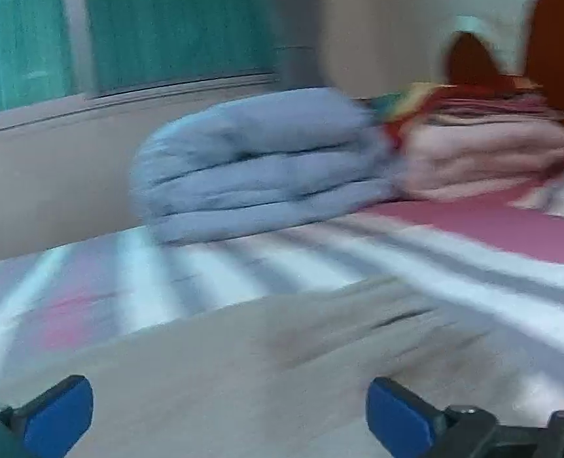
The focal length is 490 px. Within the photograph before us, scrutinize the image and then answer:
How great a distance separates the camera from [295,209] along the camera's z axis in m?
0.931

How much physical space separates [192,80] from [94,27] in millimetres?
423

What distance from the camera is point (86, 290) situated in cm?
64.2

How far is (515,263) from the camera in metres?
0.509

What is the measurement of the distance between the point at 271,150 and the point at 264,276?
1.338 ft

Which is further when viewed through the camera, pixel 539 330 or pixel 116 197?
pixel 116 197

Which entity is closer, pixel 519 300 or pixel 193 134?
pixel 519 300

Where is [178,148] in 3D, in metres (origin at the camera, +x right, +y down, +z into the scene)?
(-0.190, -0.150, 0.887)

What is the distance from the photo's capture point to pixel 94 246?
1.032 meters

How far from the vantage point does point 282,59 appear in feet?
5.742

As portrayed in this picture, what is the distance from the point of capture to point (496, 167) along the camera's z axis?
102.0 cm

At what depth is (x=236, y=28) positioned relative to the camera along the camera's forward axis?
1810mm

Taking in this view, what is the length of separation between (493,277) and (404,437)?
15.88 inches

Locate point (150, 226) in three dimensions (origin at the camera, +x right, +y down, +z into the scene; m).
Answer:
(-0.243, -0.007, 0.886)

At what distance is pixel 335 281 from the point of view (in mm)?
532

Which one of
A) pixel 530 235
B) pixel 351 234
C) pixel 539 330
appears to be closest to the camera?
pixel 539 330

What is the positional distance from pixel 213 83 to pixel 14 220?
870 mm

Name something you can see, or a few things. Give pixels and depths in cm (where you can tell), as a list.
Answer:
- pants (311, 347)
- bed (540, 282): 43.6 cm
